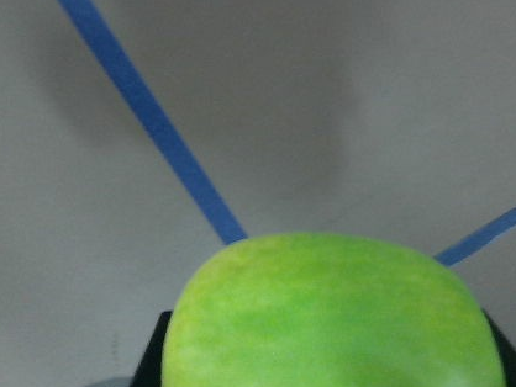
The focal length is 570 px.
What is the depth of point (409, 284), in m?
0.135
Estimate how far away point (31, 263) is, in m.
0.232
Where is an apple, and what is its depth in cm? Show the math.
Location: (299, 325)
Opposite edges: (169, 327), (488, 327)
Span in pixels = 488 - 169 = 319 px
True span ≈ 7.4 cm
Distance = focal length × true span / span in pixels = 570 × 7.4 / 319 = 13.2 cm
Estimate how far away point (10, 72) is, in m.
0.210
